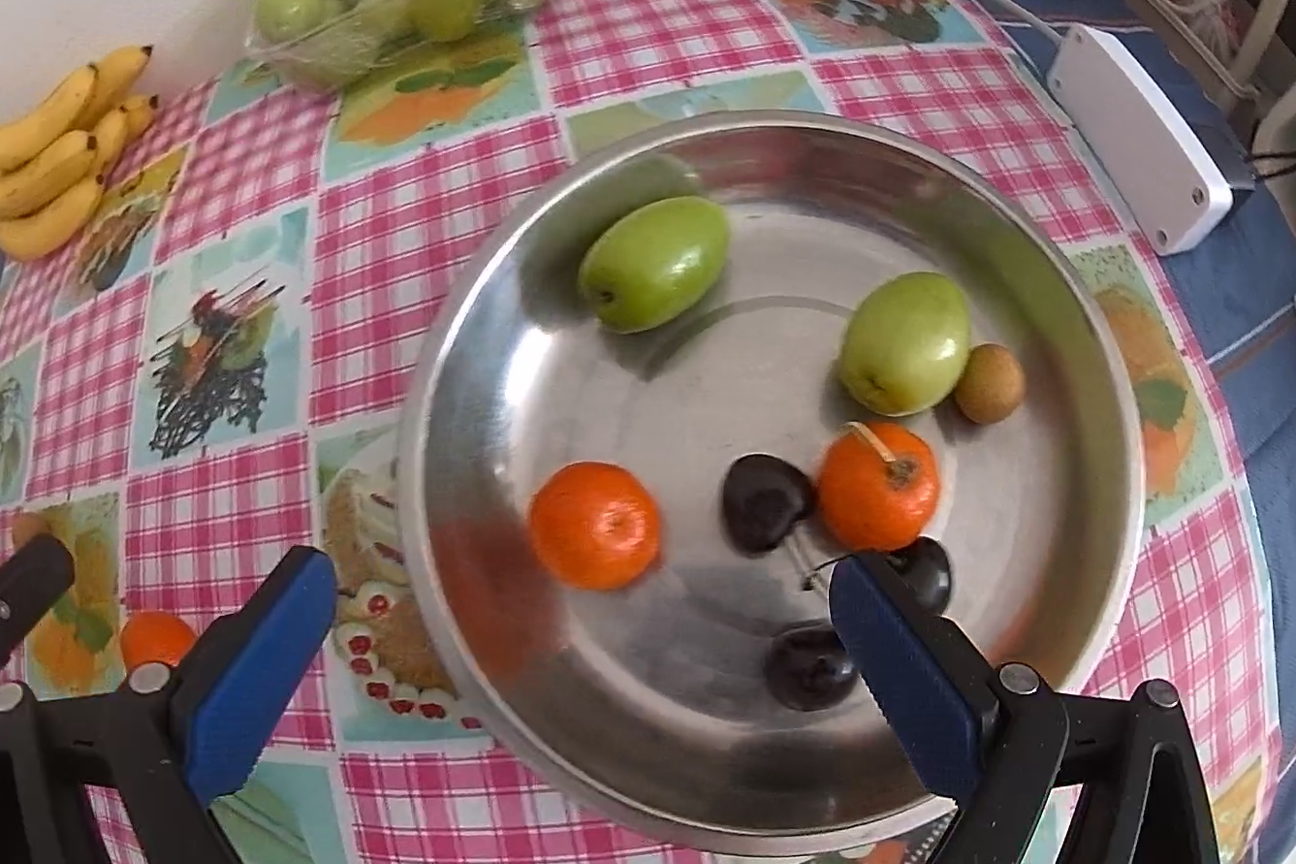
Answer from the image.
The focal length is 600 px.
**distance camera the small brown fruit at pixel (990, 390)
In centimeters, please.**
15.5 centimeters.

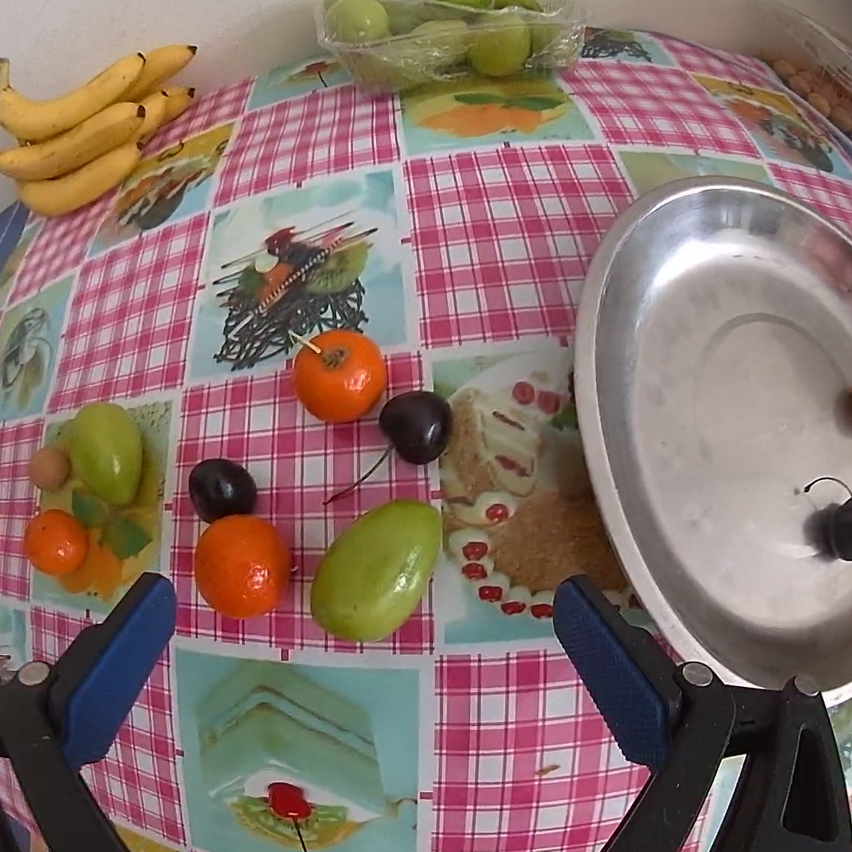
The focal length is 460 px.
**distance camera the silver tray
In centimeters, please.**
15.4 centimeters.

